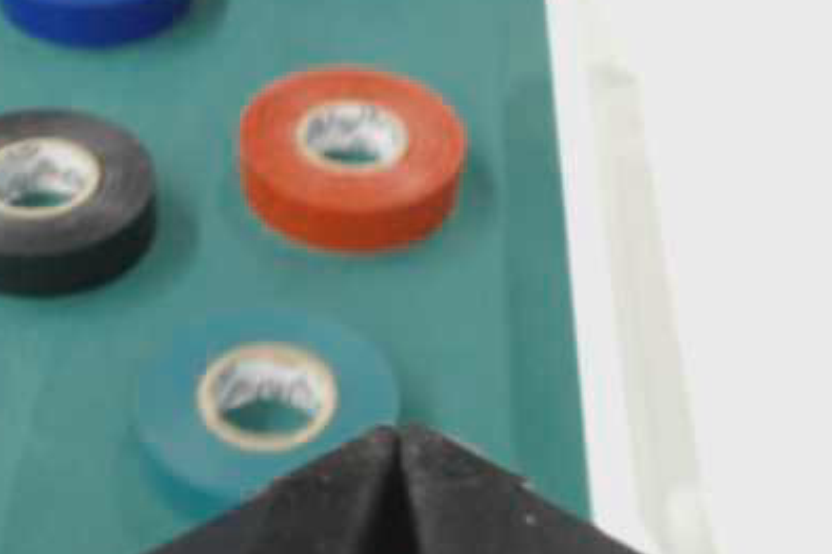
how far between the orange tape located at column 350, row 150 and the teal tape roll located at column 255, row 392 ~0.119m.
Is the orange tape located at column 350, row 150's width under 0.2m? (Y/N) Y.
